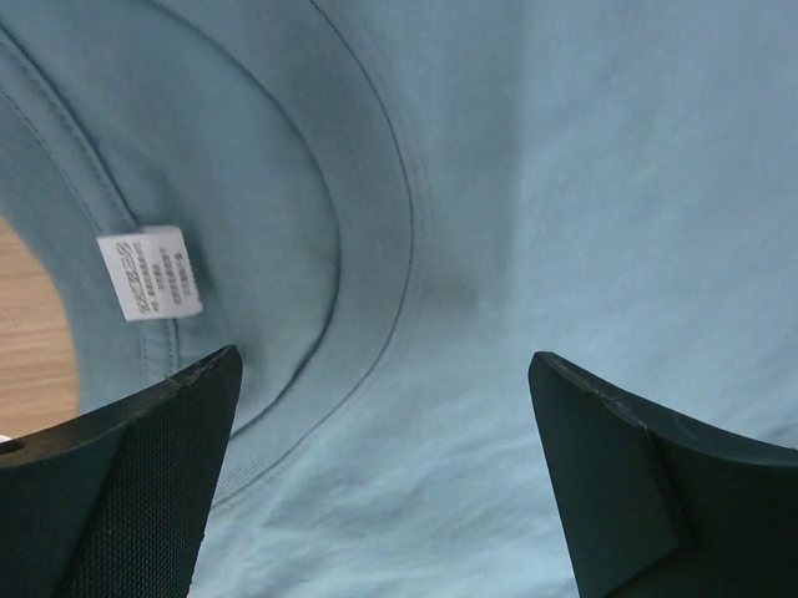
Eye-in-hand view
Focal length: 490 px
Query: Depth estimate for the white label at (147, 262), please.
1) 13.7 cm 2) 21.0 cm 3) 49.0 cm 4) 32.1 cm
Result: 1)
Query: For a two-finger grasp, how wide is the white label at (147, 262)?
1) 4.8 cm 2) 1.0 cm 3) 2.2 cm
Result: 3)
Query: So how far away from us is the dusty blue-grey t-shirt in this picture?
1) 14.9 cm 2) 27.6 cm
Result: 1)
